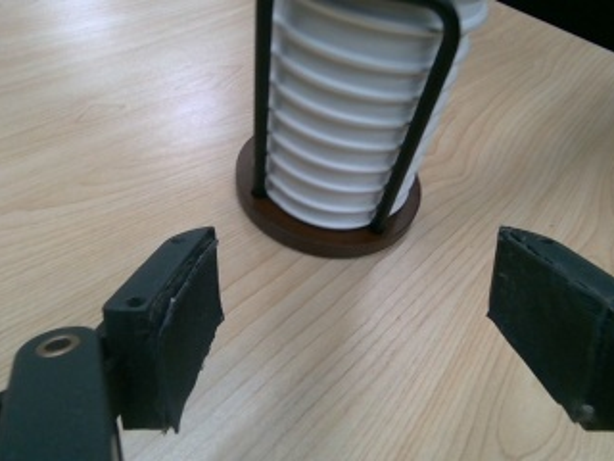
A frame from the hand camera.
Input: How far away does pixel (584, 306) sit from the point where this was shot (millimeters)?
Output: 69 millimeters
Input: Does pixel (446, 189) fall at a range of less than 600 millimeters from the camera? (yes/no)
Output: yes
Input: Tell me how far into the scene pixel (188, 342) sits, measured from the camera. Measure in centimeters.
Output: 7.9 centimeters
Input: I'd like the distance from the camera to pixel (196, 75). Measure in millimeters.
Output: 305 millimeters
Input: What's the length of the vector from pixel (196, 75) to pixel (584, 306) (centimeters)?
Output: 29.6 centimeters
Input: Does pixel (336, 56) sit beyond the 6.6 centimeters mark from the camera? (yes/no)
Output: yes
